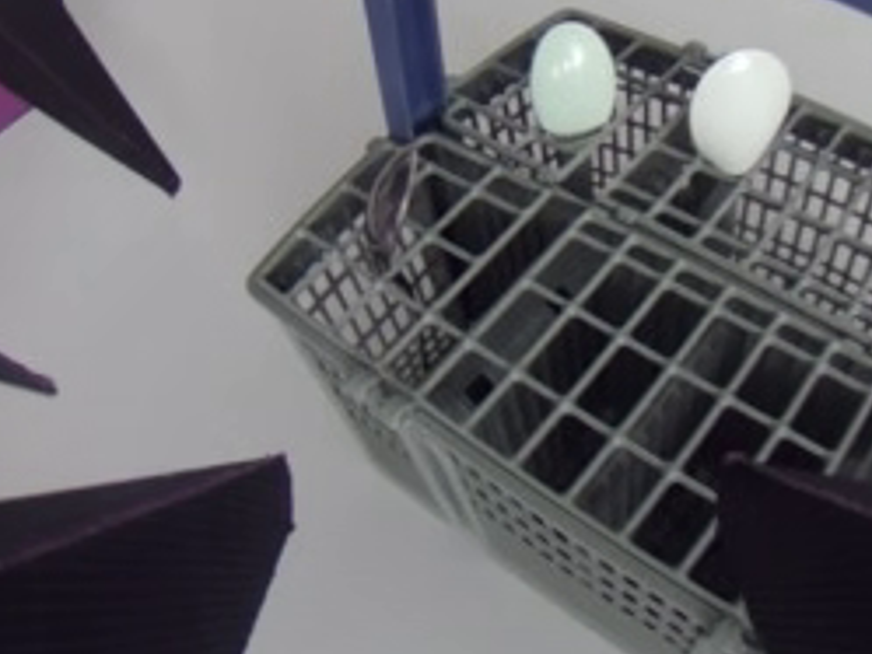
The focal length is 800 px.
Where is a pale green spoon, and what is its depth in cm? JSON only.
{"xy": [572, 68], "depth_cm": 21.1}
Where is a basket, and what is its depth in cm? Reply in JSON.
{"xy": [618, 347], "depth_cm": 17.9}
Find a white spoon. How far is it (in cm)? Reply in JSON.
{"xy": [740, 106], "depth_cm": 18.2}
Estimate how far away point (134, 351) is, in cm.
35.0
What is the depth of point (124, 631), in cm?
6.3
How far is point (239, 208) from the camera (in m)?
0.400
